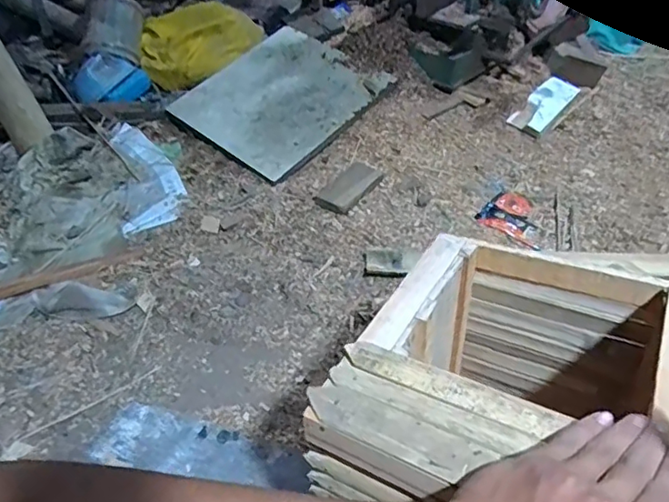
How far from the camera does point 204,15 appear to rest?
1.485 meters

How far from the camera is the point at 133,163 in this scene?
1155 millimetres

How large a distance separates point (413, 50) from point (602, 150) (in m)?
0.492

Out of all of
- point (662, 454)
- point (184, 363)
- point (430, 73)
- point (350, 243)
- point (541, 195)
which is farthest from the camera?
point (430, 73)

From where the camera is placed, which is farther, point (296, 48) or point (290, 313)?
point (296, 48)

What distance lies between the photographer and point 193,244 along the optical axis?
0.999m

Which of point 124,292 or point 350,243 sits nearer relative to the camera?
point 124,292

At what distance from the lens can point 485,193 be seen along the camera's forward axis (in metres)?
1.134

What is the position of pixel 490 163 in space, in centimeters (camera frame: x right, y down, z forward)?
(33.8, -19.0, 120.2)

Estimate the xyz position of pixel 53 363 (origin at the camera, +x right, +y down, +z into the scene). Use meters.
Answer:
(-0.406, 0.162, 0.800)

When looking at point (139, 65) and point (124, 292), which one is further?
point (139, 65)

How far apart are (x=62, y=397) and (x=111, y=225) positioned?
0.346 metres

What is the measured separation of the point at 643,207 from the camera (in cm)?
108.3

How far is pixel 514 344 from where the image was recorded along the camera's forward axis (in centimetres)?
60.4

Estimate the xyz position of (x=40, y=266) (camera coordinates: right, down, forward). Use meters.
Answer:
(-0.499, 0.027, 0.940)

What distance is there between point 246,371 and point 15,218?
56.4cm

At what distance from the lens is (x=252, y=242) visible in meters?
1.009

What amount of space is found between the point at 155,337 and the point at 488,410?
0.619 meters

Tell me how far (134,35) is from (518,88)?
3.205ft

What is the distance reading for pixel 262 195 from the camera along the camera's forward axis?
1.101 m

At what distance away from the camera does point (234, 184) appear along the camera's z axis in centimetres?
113.3

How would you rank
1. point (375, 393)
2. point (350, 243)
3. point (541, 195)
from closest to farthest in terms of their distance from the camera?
point (375, 393) < point (350, 243) < point (541, 195)

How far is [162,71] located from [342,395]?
1.234 metres
